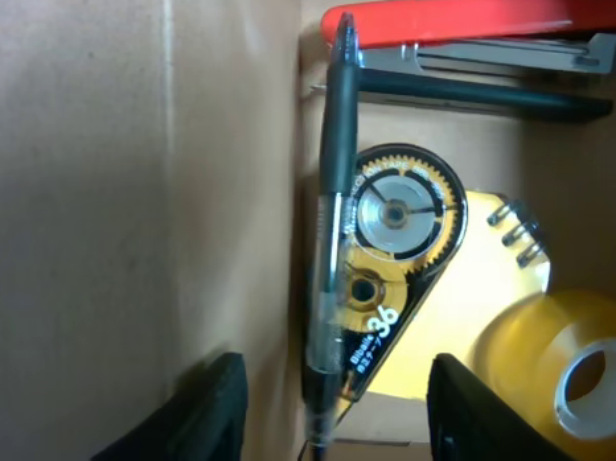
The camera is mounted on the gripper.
With depth held fixed, what translation aligns the gripper with the red stapler near [476, 19]? -> Roughly 45 millimetres to the right and 71 millimetres up.
Distance of the black pen near [337, 184] from the gripper fingertips? -> Looks like 50 millimetres.
Along the approach direction, how far must the gripper still advance to reach the red stapler near [476, 19]? -> Estimated 75 millimetres.
How far are the tips of the gripper jaws from the yellow tape roll near [574, 370]? -> Around 91 millimetres to the yellow tape roll near [574, 370].
So if I just push forward from here, do I pass within 10 millimetres of the correction tape near [394, 243]? Answer yes or no. -> no
